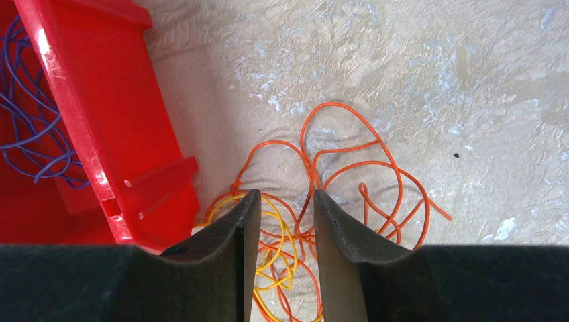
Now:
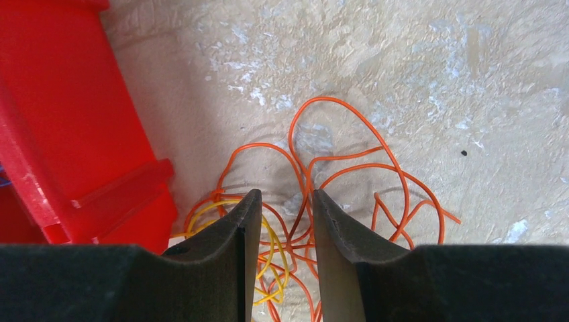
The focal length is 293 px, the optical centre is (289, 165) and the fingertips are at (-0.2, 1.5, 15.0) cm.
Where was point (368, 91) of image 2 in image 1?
[370, 100]
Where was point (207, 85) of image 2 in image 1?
[230, 93]
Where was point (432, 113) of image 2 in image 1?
[427, 120]
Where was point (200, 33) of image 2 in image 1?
[227, 49]
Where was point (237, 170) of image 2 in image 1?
[254, 167]
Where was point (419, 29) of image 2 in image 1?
[414, 47]
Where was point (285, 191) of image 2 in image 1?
[296, 188]
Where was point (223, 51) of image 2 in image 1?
[246, 64]
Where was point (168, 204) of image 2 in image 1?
[191, 198]
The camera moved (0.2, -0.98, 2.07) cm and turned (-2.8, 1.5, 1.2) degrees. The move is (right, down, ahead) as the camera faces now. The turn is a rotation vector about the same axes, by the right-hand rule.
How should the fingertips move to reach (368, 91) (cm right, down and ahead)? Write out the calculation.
Same point in image 1: (370, 100)
Lens distortion: small
Corrected for the turn = (370, 100) rotated by (2.8, -1.5, -1.2) degrees = (361, 84)
Disparity in x = 361 - 368 = -7 px, too small to triangulate
Estimated depth ≈ 14.6 cm
Right of the camera = (x - centre x) × depth / focal length = (368 - 289) × 14.6 / 293 = 3.9 cm
Down from the camera = (y - centre y) × depth / focal length = (91 - 165) × 14.6 / 293 = -3.7 cm
Offset = (right, down, depth) - fingertips = (3.9, -3.7, 14.6) - (-0.2, 1.5, 15.0) = (4.1, -5.2, -0.4) cm
Is that point where the fingertips would close? no
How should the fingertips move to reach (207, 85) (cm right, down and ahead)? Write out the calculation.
Same point in image 1: (230, 93)
Lens distortion: small, but the point shifts too little to triangulate reliably
Estimated depth ≈ 15.3 cm
Right of the camera = (x - centre x) × depth / focal length = (207 - 289) × 15.3 / 293 = -4.3 cm
Down from the camera = (y - centre y) × depth / focal length = (85 - 165) × 15.3 / 293 = -4.2 cm
Offset = (right, down, depth) - fingertips = (-4.3, -4.2, 15.3) - (-0.2, 1.5, 15.0) = (-4.1, -5.7, 0.3) cm
Is that point where the fingertips would close? no
